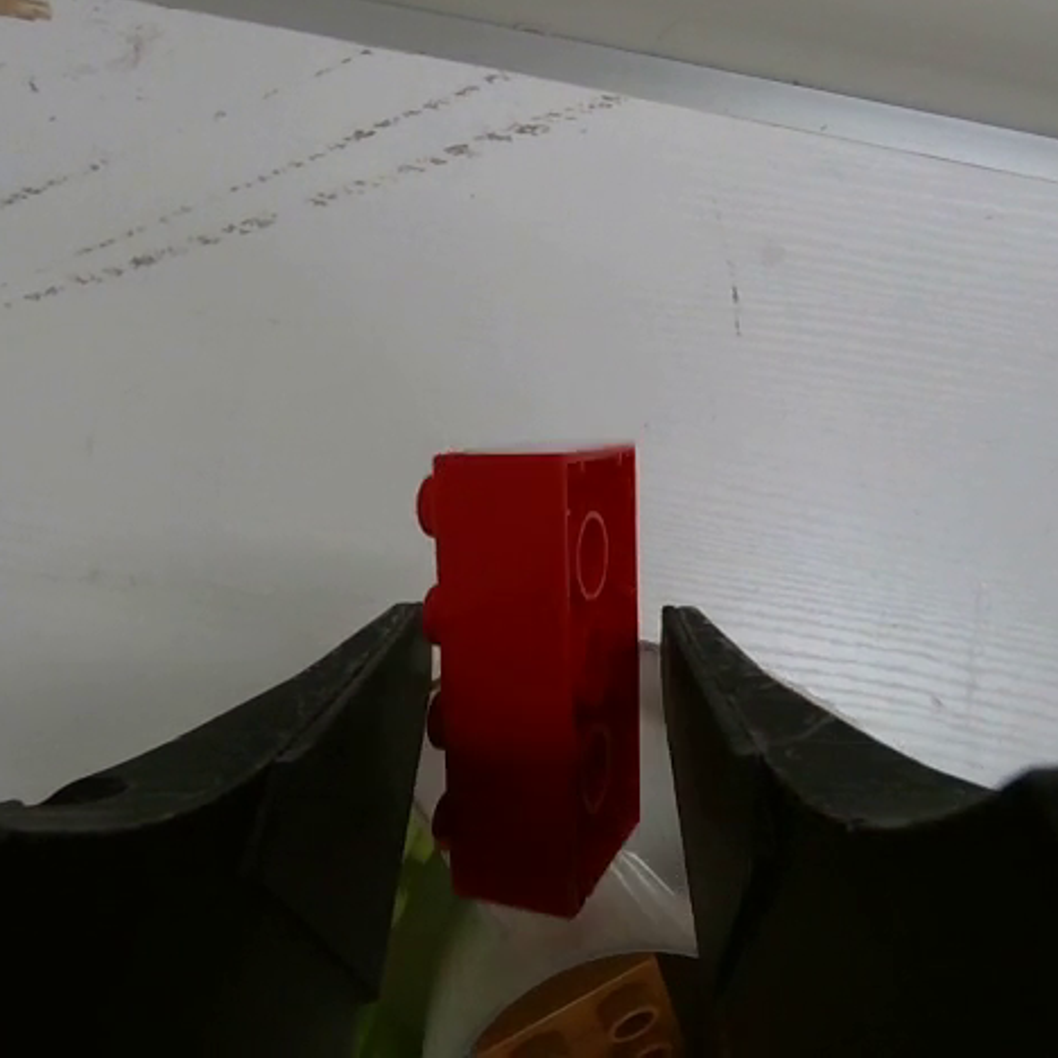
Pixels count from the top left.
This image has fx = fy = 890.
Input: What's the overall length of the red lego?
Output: It's about 2.8 inches long.
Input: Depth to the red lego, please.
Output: Approximately 5.2 inches.
